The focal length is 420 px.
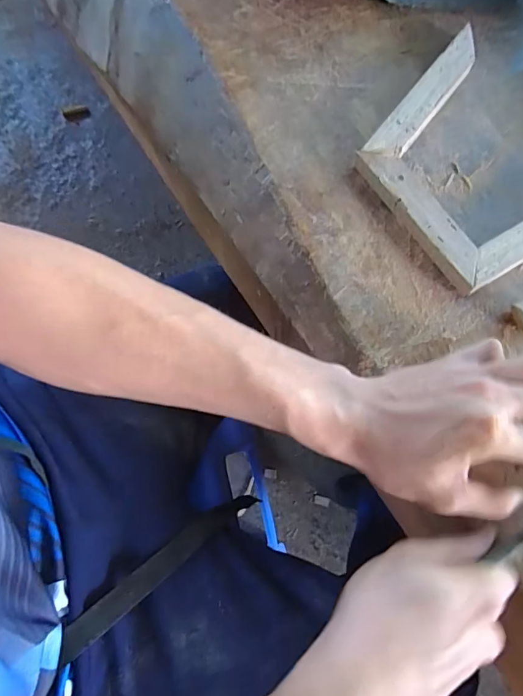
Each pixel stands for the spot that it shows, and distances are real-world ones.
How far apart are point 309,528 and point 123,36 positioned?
889mm

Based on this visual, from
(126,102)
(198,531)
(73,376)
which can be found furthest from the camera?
(126,102)

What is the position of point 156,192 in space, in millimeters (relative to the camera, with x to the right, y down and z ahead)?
(-276, -415, 1184)

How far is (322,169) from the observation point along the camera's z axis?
351 millimetres

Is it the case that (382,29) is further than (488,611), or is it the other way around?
(382,29)

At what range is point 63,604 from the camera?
0.363 meters

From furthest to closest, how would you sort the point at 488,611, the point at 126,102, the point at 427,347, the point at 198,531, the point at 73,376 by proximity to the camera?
the point at 126,102
the point at 198,531
the point at 427,347
the point at 73,376
the point at 488,611

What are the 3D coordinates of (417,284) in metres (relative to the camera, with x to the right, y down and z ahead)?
(0.122, -0.049, 0.321)

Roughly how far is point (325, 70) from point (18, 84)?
1.333 meters

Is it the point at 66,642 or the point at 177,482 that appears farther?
the point at 177,482

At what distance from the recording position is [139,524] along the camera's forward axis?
16.63 inches

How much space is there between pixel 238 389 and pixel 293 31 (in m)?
0.339

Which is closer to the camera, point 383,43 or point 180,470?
point 383,43

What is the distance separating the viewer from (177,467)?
0.470 m

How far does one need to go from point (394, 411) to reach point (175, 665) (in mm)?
310

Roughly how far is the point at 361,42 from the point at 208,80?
0.142 meters

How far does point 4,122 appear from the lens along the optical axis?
4.247 feet

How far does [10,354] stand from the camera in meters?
0.261

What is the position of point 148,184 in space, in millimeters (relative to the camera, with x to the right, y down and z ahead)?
(-294, -437, 1183)

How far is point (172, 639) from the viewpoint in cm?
38.3

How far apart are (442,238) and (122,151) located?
1099mm

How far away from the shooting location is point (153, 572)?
0.398 metres

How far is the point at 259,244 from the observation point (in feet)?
1.207
